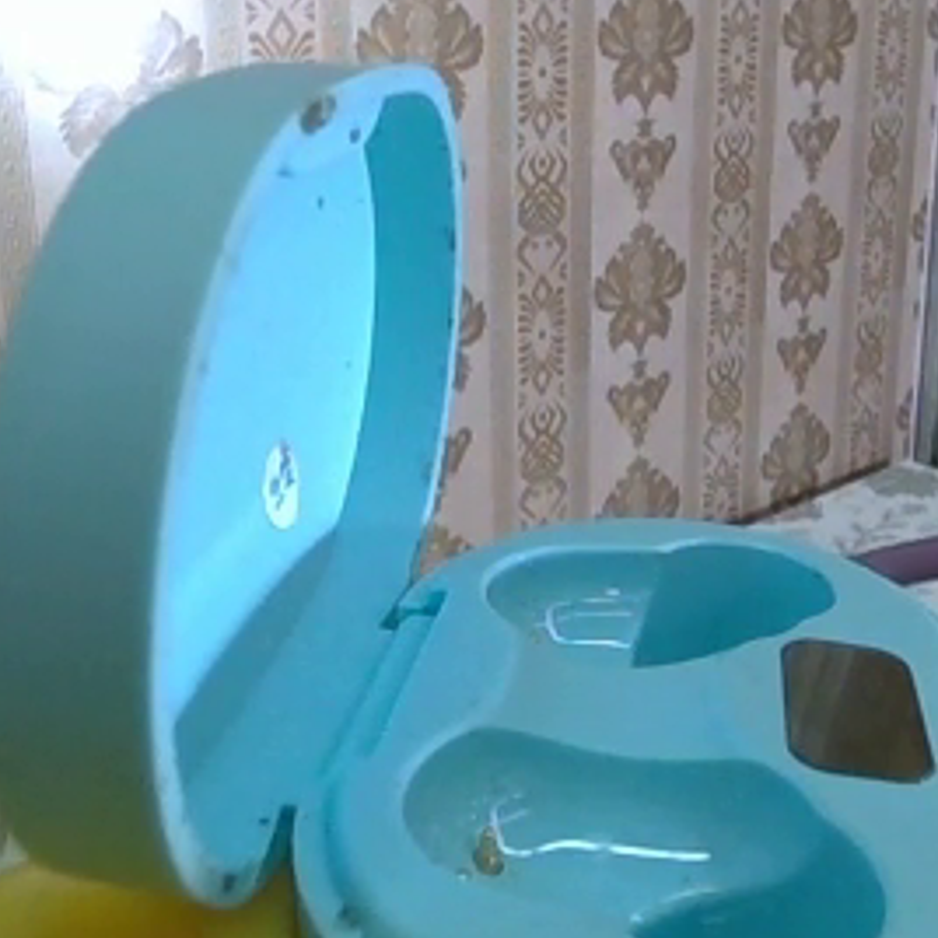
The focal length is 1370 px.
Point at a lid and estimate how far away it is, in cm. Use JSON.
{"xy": [141, 463], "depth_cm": 5.1}
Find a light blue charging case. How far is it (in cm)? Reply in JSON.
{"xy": [656, 824], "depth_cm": 7.5}
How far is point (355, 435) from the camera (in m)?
0.102
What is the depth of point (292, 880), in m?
0.069
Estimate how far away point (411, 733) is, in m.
0.074
